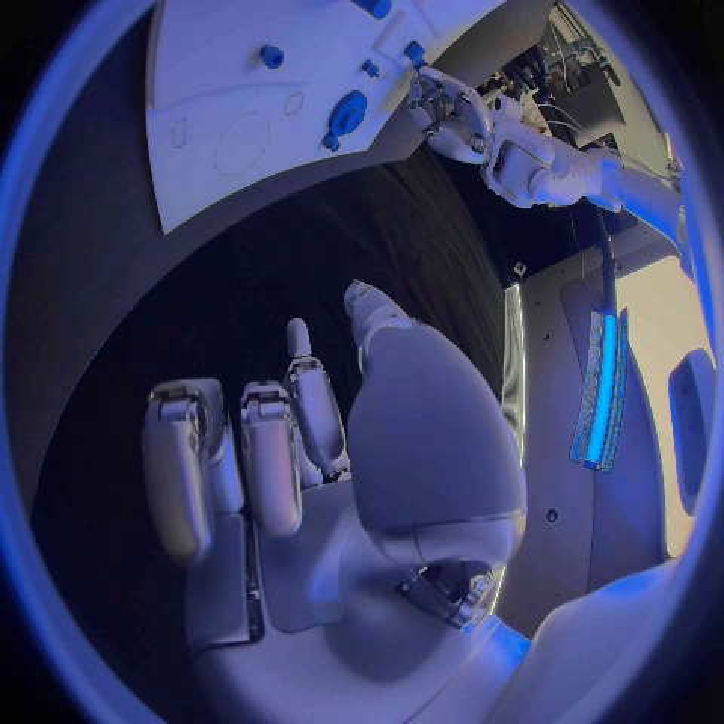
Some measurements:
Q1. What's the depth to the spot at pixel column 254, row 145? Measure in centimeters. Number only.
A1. 15.1

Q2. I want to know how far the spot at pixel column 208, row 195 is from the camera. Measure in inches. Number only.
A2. 6.1

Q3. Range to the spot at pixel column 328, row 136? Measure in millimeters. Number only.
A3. 221

